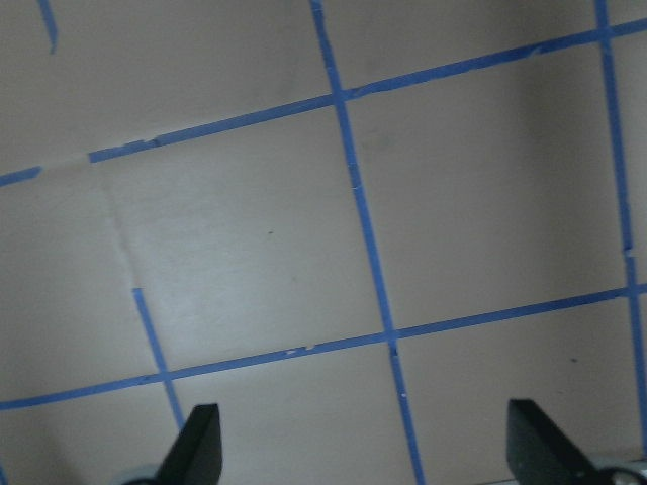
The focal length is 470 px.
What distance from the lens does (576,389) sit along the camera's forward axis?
484mm

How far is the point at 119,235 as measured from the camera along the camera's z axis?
47.5 cm

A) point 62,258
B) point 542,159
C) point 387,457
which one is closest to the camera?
point 542,159

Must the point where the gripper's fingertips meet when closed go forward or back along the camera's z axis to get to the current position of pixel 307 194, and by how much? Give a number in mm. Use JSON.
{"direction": "forward", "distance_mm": 294}

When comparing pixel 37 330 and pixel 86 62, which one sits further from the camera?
pixel 37 330

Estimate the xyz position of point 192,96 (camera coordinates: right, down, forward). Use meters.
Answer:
(-0.124, -0.137, 0.440)

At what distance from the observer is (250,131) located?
444 mm

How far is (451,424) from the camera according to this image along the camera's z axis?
50.2cm

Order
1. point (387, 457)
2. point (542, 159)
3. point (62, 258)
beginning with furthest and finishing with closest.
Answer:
point (387, 457), point (62, 258), point (542, 159)

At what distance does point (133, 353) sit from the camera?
19.88 inches

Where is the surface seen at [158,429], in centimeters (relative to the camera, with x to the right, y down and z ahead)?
(-18.7, 21.0, 52.6)

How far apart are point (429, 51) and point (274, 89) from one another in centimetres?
14.3

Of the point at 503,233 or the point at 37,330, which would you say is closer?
the point at 503,233

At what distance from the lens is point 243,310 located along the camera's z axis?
19.14 inches

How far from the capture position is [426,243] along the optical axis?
0.458 m

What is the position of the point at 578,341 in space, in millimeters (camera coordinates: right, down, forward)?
(254, 99, 472)

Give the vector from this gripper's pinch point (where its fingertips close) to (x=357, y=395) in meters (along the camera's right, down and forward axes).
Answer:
(0.022, 0.106, 0.341)

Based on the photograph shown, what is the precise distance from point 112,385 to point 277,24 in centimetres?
41.2

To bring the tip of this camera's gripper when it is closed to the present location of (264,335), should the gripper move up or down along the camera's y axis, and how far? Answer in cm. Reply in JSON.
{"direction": "down", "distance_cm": 4.0}

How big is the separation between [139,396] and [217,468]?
42.6 cm

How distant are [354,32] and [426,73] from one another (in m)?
0.074

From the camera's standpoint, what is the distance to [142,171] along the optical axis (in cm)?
45.9

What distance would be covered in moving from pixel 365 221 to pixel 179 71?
22.3cm

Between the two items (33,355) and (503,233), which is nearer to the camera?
(503,233)

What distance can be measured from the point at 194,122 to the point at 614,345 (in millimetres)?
468

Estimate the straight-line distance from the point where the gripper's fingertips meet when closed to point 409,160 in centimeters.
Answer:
31.9

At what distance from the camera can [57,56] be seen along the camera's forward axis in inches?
17.25
